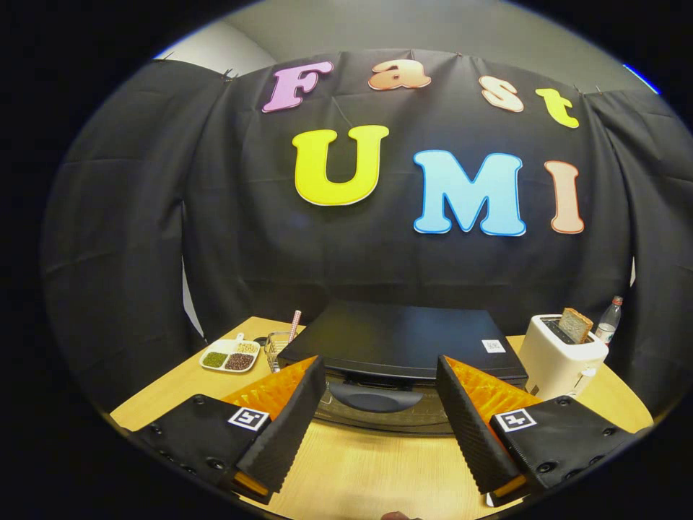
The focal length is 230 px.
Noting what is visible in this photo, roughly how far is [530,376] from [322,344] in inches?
16.75

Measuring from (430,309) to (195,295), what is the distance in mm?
905

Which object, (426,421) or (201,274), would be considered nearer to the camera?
(426,421)

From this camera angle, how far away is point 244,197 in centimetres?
73.4

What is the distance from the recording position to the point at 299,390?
0.318 feet

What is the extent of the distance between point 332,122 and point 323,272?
57.7 cm

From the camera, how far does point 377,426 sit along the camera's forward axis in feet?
0.83

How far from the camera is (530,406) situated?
1.95 inches

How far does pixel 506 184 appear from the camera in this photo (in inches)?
21.32

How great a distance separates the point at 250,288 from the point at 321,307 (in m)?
0.27

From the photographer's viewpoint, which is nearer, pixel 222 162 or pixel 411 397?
pixel 411 397

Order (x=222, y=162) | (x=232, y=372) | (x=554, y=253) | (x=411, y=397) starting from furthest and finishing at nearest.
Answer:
(x=222, y=162), (x=554, y=253), (x=232, y=372), (x=411, y=397)

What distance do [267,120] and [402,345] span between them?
36.88 inches

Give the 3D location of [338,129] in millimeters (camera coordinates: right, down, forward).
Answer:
(-47, -491, 653)

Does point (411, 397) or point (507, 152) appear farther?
point (507, 152)

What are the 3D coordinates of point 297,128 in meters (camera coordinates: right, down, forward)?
(-0.195, -0.522, 0.678)

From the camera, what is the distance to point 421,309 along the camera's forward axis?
40.9 centimetres

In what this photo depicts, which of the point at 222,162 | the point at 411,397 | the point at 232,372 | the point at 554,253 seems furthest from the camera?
the point at 222,162

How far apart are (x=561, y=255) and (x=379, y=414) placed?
29.80 inches

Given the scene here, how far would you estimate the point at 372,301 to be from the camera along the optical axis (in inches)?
26.91

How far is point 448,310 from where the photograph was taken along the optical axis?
0.39m

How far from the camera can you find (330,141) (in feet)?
2.17

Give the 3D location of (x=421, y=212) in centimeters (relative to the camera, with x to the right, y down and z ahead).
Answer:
(20.8, -15.6, 62.3)
